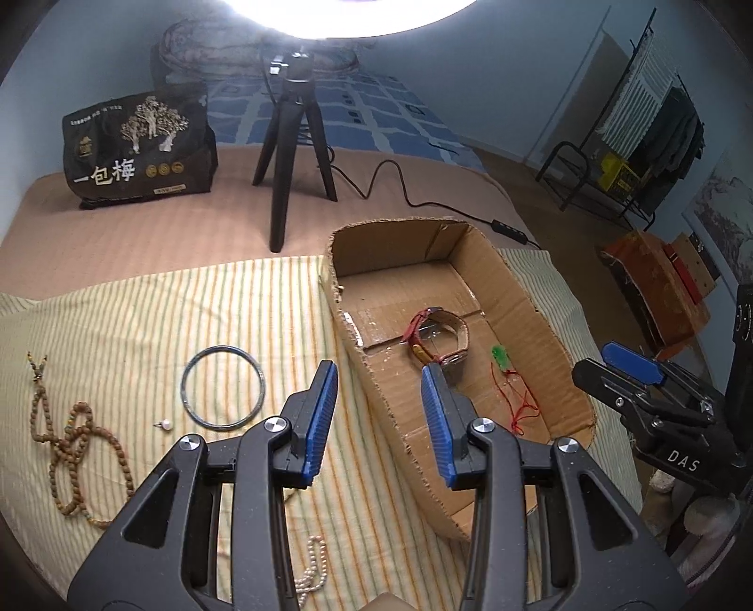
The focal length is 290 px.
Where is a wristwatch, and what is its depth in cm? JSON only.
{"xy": [437, 315], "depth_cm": 26.0}
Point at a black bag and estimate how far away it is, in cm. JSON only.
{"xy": [163, 138], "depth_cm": 23.2}
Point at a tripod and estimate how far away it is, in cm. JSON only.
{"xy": [296, 100], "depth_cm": 21.8}
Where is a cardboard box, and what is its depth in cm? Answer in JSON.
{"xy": [382, 270], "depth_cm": 29.7}
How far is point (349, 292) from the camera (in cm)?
27.0
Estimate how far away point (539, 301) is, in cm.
34.3
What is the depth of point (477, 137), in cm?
157.4
